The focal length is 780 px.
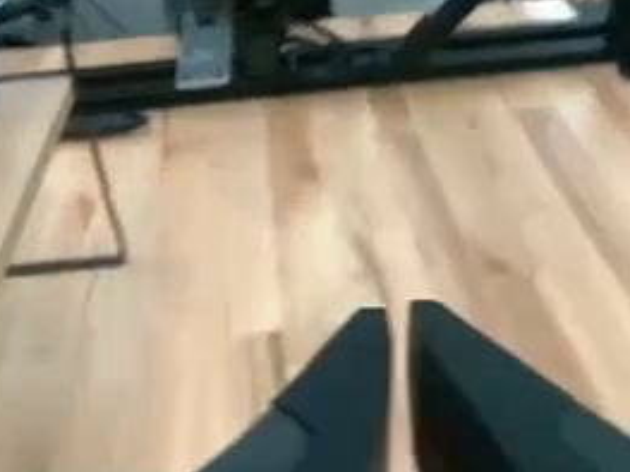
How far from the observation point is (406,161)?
2.158 ft

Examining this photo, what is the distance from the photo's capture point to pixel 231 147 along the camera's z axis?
0.696 metres

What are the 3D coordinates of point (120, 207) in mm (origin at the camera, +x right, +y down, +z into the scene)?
(-157, -24, 633)

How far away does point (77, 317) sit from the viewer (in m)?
0.530

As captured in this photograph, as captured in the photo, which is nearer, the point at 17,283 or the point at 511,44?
the point at 17,283

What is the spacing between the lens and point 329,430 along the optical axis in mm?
69

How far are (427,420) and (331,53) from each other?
730 millimetres

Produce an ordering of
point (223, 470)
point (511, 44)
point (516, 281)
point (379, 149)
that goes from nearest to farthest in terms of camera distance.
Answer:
point (223, 470), point (516, 281), point (379, 149), point (511, 44)

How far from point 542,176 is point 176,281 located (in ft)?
0.998

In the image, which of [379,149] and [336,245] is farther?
[379,149]

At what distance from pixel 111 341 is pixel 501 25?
1.813 ft

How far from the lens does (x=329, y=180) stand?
64.1 cm

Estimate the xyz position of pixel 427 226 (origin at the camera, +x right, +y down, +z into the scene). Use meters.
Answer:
(0.085, -0.008, 0.584)

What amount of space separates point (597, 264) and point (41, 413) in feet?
1.227

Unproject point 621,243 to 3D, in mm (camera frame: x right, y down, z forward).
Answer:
(221, 5, 553)

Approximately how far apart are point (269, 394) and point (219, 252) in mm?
143

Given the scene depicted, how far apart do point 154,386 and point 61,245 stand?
17.8 centimetres

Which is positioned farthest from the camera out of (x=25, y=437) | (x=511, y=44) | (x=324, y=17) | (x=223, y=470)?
(x=324, y=17)

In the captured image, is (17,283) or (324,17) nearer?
(17,283)

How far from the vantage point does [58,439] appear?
44.9 cm

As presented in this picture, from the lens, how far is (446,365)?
0.270ft

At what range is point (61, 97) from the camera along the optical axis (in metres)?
0.461

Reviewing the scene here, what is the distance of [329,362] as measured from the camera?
8.4 cm
